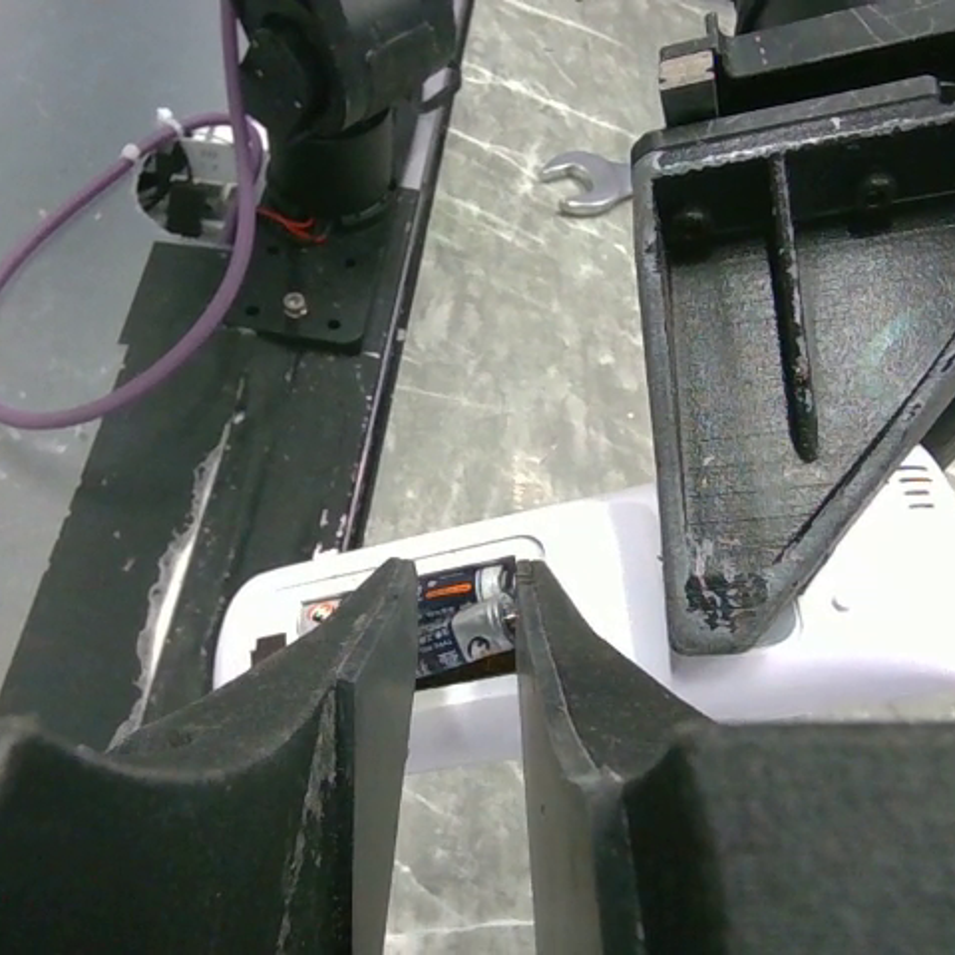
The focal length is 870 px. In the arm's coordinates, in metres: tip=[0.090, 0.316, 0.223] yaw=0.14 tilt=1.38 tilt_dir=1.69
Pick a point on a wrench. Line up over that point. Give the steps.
Wrench: at (599, 174)
Where the gripper would land: (458, 597)
Offset right in the picture ≈ 0.090 m
Offset up in the picture ≈ 0.339 m
Picture right, in the arm's axes = (cos(yaw), sin(yaw)) = (cos(0.14), sin(0.14)) = (0.990, 0.140)
Picture up, in the arm's axes = (-sin(yaw), cos(yaw)) = (-0.140, 0.990)
Move = offset right · picture right + offset up · picture up = 0.090 · (0.990, 0.140) + 0.339 · (-0.140, 0.990) = (0.042, 0.348) m
Target = tip + move = (0.090, 0.316) + (0.042, 0.348) = (0.132, 0.664) m
Length of the move = √(0.042² + 0.348²) = 0.351 m
Lined up already (within 0.02 m)? 0.351 ≥ 0.02, so no
